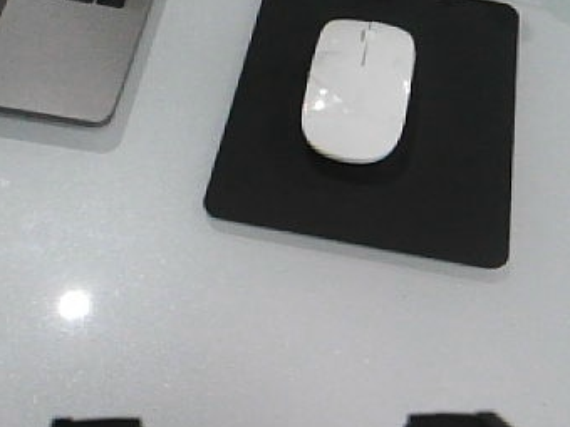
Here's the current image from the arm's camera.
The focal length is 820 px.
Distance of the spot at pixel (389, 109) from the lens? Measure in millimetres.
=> The spot at pixel (389, 109) sits about 460 millimetres away.
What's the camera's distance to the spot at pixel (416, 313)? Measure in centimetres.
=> Depth: 41.3 centimetres.
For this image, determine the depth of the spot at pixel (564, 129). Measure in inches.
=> About 19.4 inches from the camera.
